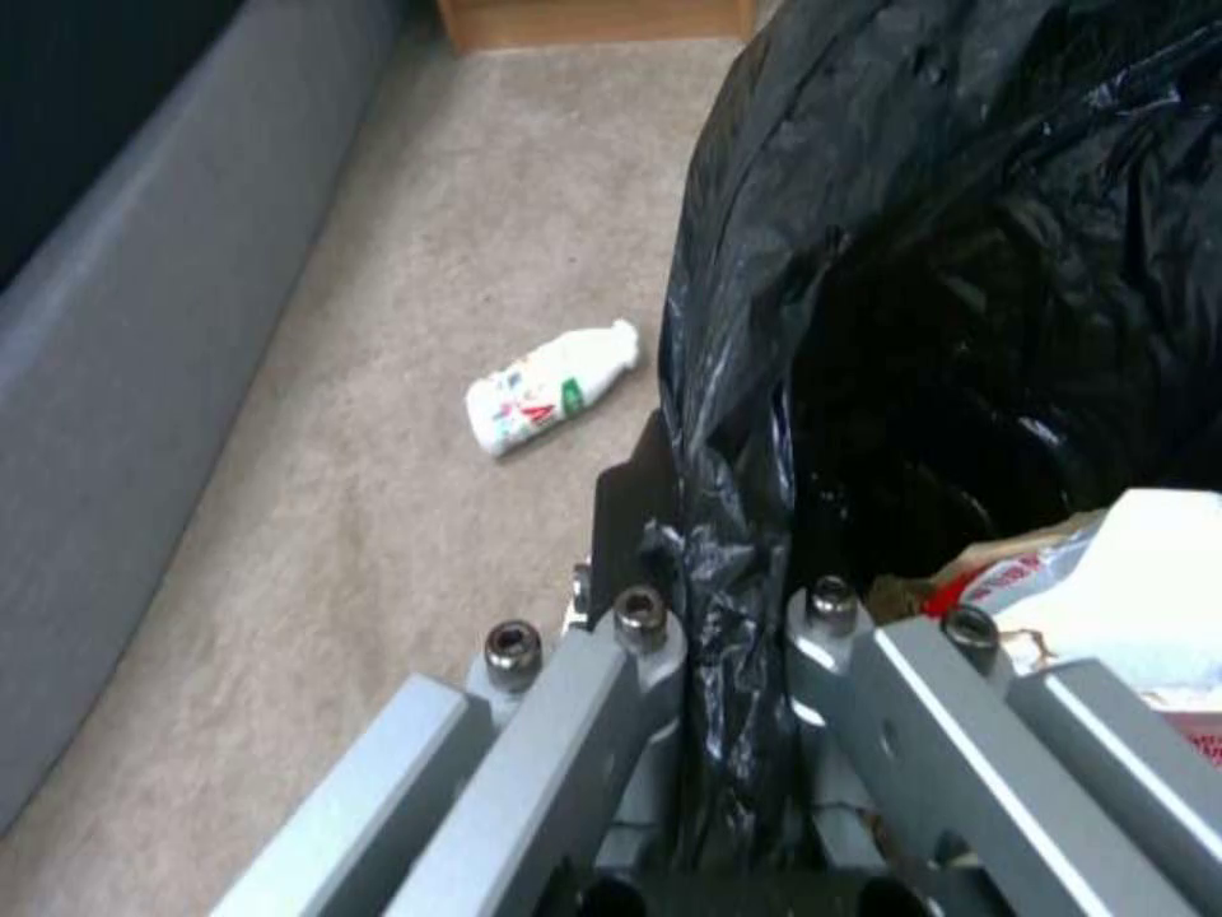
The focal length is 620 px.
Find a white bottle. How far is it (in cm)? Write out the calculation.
Pixel: (550, 387)
Edges: (469, 428), (640, 336)
Size in the image = √((640 − 469)² + (428 − 336)²) = 194 px
Actual size ≈ 15.2 cm
Distance = focal length × actual size / size in the image = 620 × 15.2 / 194 = 48.6 cm
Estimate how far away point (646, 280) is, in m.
0.60
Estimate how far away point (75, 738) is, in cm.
49.6
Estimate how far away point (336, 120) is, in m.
0.74
